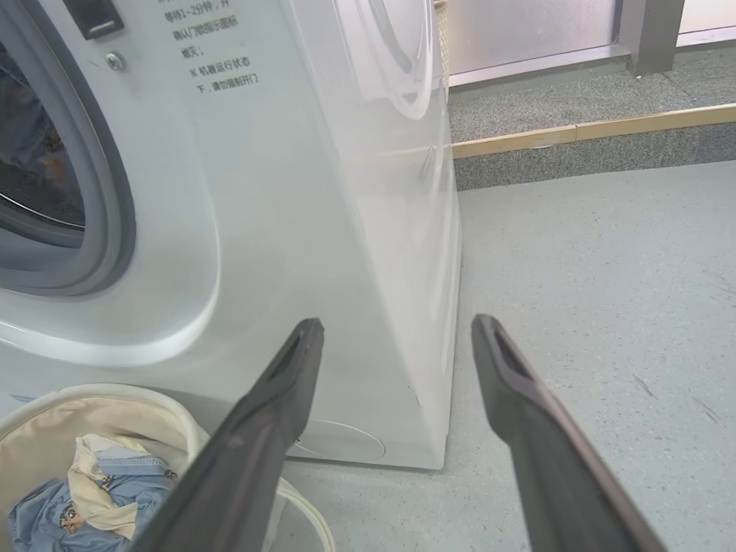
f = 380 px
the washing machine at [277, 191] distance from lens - 19.5 cm
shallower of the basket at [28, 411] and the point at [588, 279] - the basket at [28, 411]
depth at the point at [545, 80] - 98.2 cm
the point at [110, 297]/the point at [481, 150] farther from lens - the point at [481, 150]
